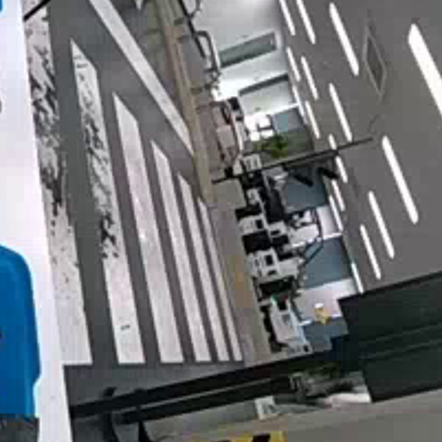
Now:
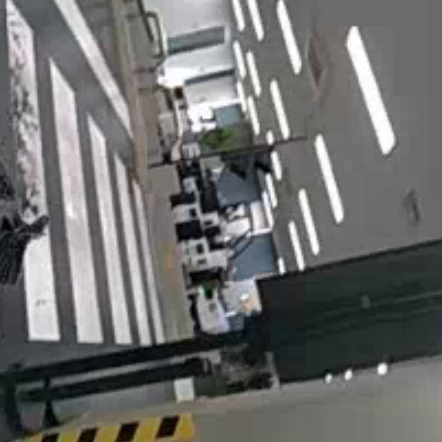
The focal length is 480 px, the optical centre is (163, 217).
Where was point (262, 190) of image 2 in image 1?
[329, 195]
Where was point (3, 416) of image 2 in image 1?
[102, 440]
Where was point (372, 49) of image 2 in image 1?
[435, 46]
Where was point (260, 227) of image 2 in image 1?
[329, 232]
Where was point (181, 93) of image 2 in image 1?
[236, 104]
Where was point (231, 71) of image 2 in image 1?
[286, 76]
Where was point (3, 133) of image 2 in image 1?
[79, 170]
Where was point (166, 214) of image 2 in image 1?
[232, 227]
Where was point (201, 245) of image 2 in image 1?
[270, 256]
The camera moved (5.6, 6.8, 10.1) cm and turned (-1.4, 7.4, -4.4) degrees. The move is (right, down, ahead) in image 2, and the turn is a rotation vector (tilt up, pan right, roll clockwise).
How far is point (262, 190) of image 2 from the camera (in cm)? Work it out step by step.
Same point in image 1: (329, 195)
Lens distortion: small
Without the rotation = (329, 195) rotated by (1.4, -7.4, 4.4) degrees = (264, 194)
Parallax in y = 194 - 190 = 4 px, too small to triangulate
Estimated depth ≈ 1040.0 cm
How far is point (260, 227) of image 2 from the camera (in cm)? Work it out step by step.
Same point in image 1: (329, 232)
Lens distortion: small
Without the rotation = (329, 232) rotated by (1.4, -7.4, 4.4) degrees = (261, 230)
Parallax in y = 230 - 227 = 3 px, too small to triangulate
Estimated depth ≈ 1092.7 cm
